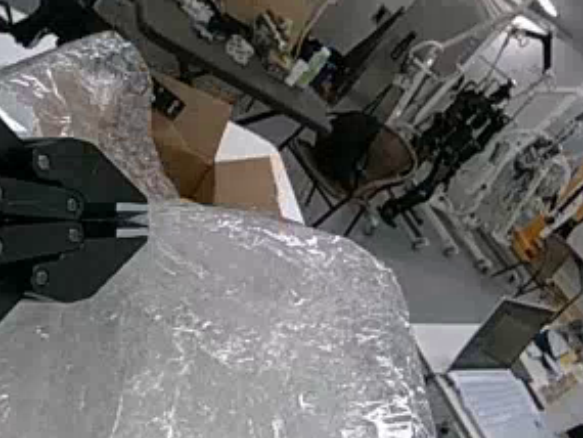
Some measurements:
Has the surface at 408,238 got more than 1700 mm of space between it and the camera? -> yes
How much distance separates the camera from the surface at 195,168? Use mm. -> The camera is 582 mm from the surface at 195,168.
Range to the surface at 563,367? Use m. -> 1.524 m, roughly.
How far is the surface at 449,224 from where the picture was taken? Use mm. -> It's about 4596 mm away.
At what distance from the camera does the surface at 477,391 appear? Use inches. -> 42.1 in, roughly.
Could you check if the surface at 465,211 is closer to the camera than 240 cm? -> no
